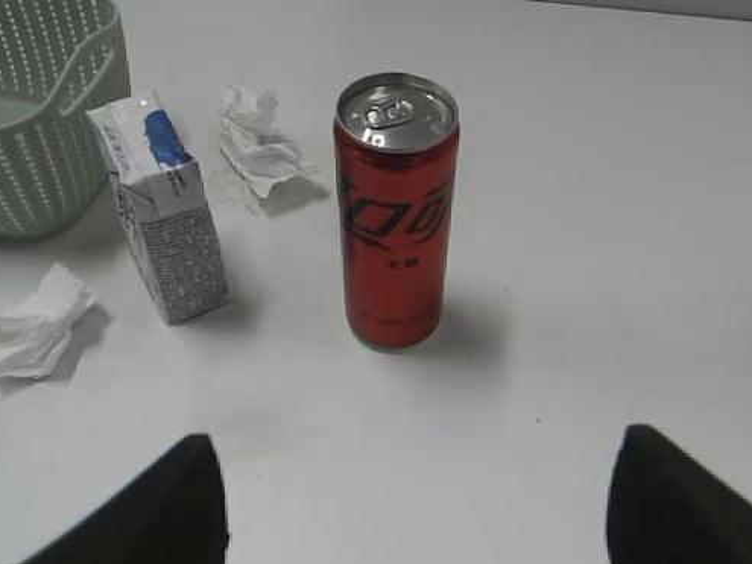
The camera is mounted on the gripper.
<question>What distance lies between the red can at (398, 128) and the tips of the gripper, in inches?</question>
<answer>8.7</answer>
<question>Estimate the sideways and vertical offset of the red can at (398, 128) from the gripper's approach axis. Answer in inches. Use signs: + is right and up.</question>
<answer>(-0.2, 0.9)</answer>
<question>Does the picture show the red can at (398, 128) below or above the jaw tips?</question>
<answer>above</answer>
